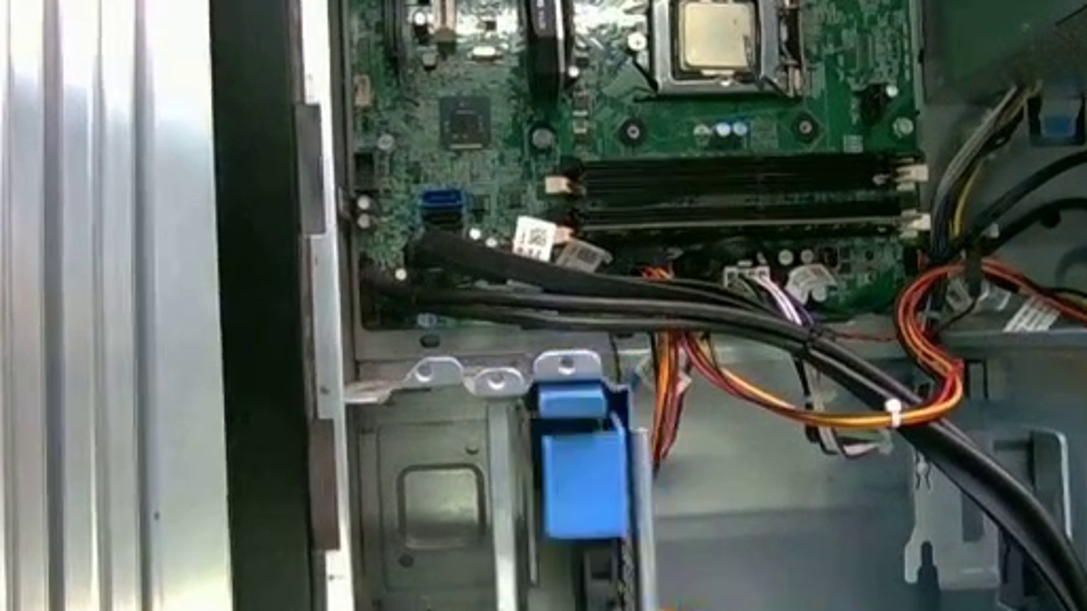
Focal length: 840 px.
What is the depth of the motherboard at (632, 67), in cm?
36.3
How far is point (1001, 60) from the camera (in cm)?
32.2
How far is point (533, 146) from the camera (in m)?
0.353
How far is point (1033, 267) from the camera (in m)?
0.373
